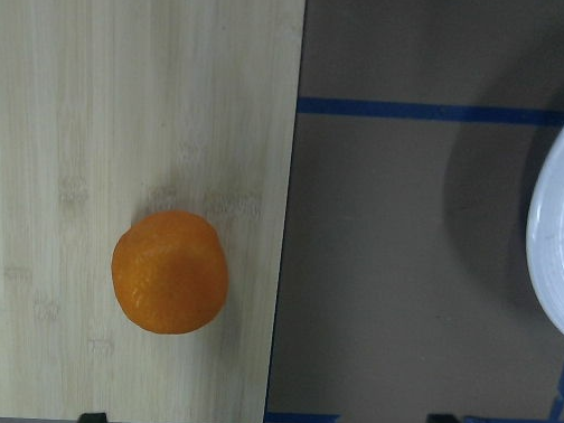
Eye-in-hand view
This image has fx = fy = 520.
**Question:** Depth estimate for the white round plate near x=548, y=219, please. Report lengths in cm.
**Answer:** 33.0

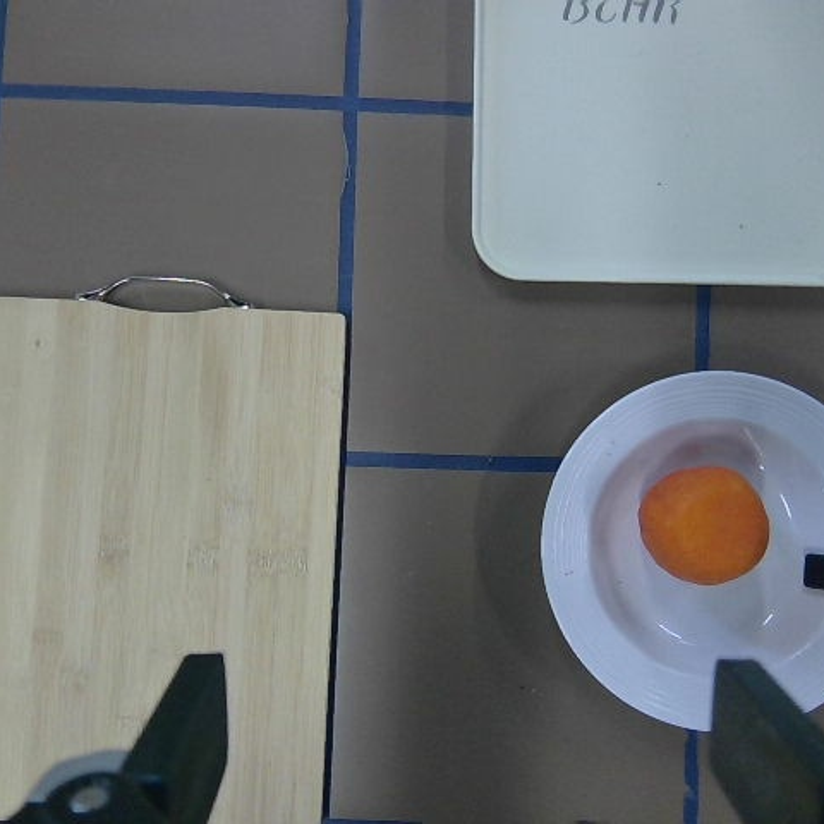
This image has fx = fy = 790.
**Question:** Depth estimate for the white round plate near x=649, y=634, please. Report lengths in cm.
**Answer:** 50.3

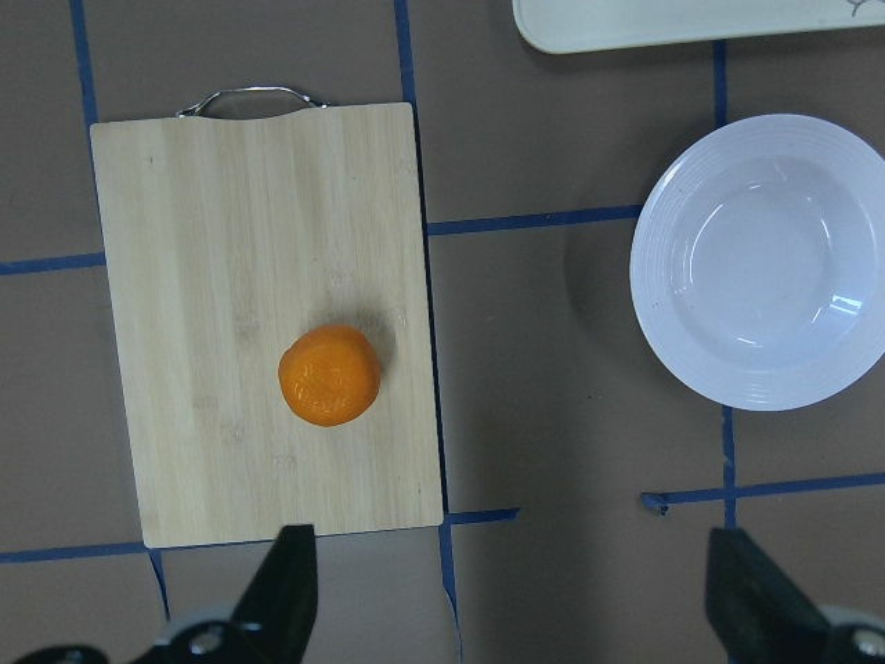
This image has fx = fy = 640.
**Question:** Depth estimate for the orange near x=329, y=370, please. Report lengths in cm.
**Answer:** 43.9

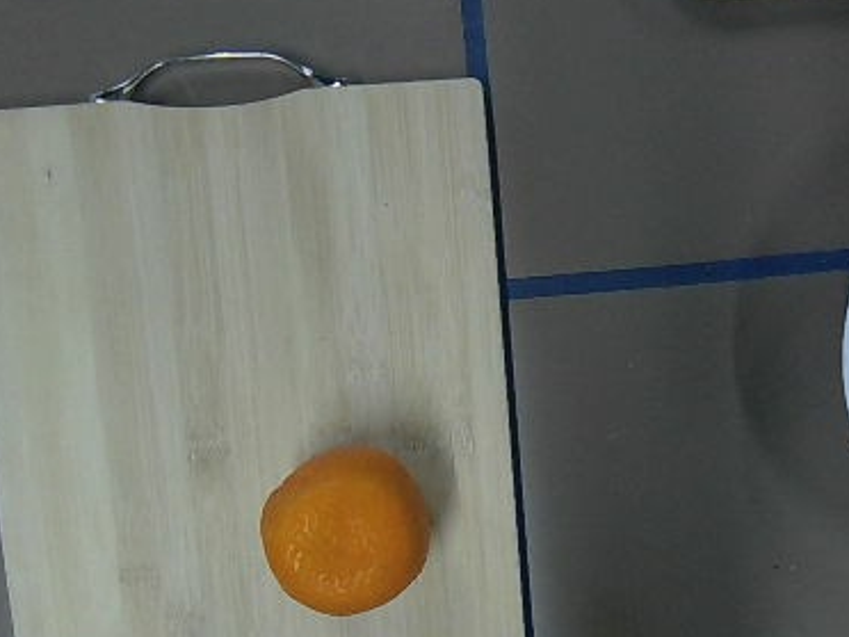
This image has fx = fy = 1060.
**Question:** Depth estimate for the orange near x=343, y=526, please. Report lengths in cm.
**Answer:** 43.7

